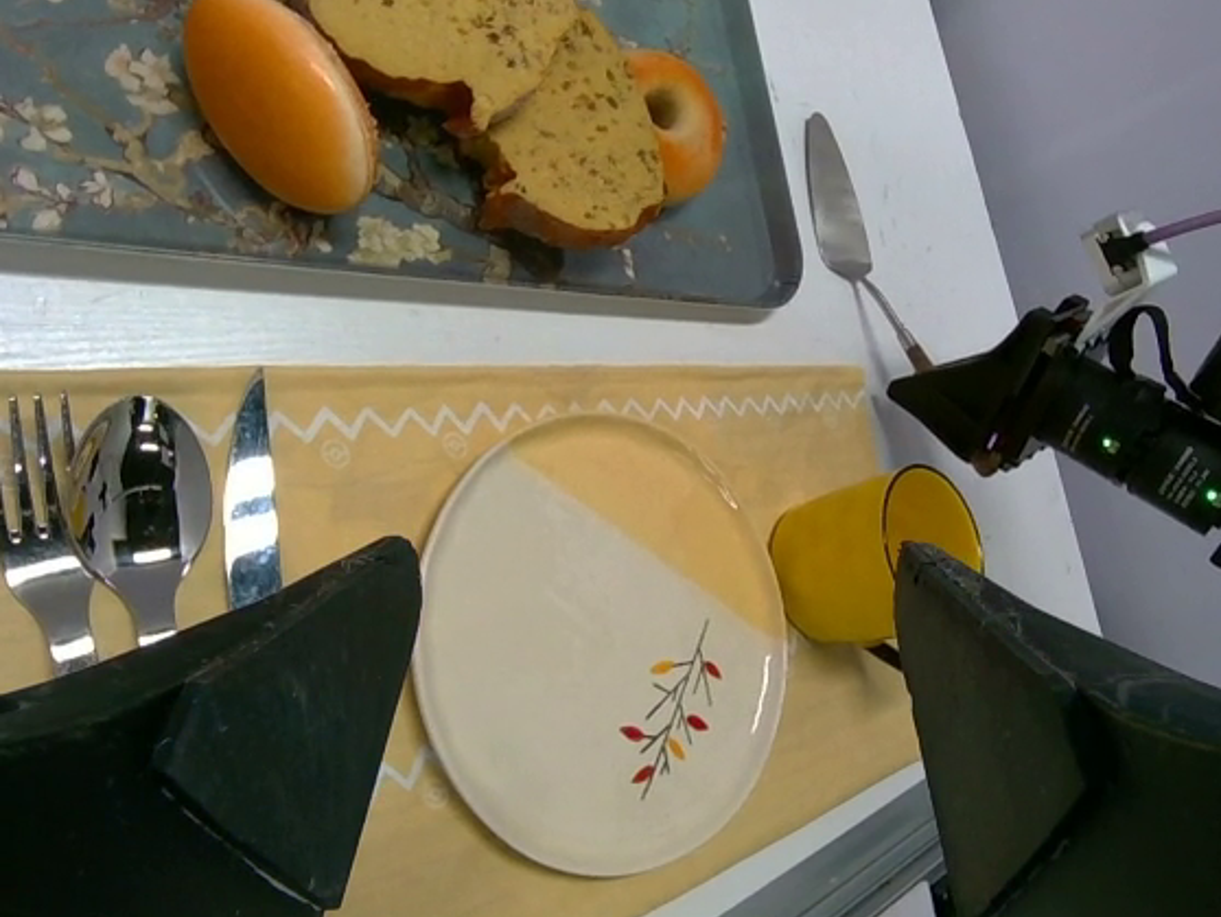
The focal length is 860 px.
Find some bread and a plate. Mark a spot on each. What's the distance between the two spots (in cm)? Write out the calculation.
Bread: at (677, 123), depth ~ 45.5 cm
Plate: at (602, 664), depth ~ 39.0 cm
Gap across the image ~ 27.4 cm
Depth gap = 45.5 - 39.0 = 6.5 cm
Total distance = sqrt(gap across the image**2 + depth gap**2) = sqrt(27.4**2 + 6.5**2) = 28.2 cm
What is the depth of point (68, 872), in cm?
6.7
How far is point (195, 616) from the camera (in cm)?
29.2
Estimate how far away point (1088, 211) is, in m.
0.771
